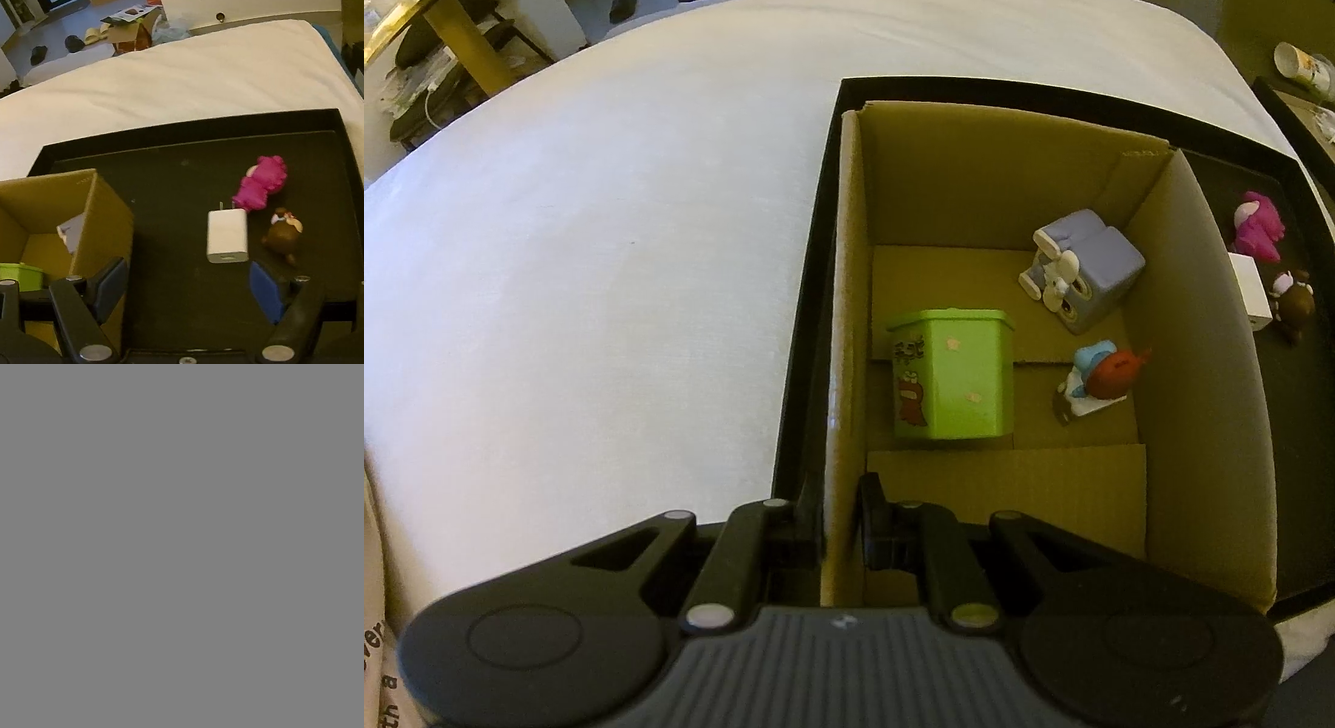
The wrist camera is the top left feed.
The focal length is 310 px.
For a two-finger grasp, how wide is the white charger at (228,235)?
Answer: approx. 3.7cm
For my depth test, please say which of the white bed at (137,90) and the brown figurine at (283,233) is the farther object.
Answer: the white bed
